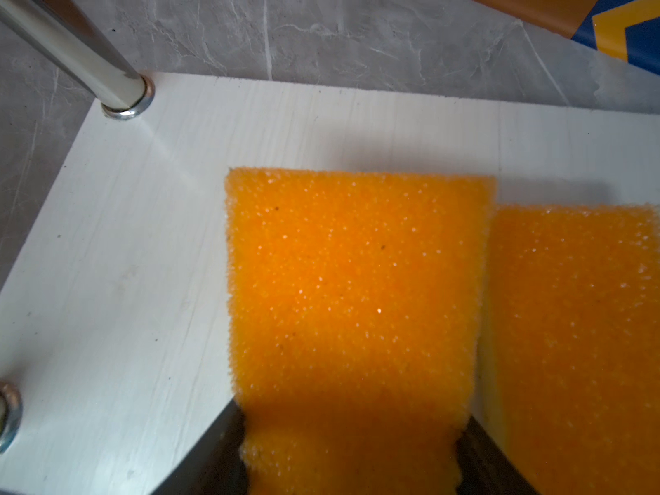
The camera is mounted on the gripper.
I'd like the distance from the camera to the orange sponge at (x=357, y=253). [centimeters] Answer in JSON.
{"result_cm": 6.3}
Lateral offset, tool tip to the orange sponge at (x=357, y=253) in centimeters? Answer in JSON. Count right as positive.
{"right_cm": 0.1}
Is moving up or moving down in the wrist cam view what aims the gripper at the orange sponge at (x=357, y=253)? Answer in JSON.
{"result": "up"}
